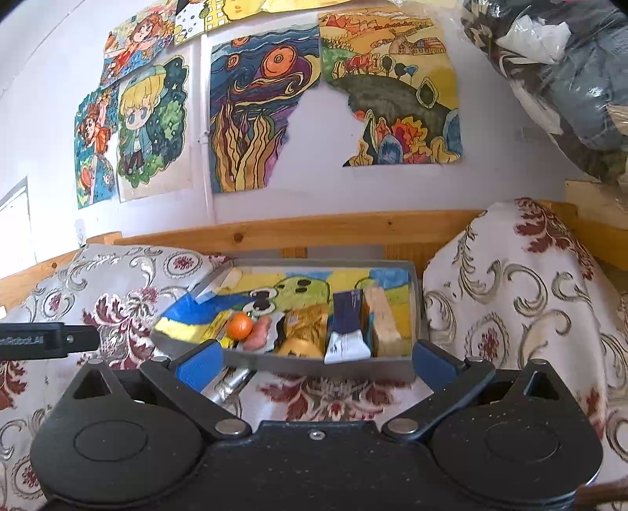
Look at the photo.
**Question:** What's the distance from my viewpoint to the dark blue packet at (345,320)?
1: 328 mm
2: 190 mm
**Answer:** 1: 328 mm

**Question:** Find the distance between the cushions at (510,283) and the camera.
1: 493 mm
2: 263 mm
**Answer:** 2: 263 mm

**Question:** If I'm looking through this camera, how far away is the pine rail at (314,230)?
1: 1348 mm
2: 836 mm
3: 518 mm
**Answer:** 3: 518 mm

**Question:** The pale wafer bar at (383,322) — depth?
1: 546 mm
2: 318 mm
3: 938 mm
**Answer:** 2: 318 mm

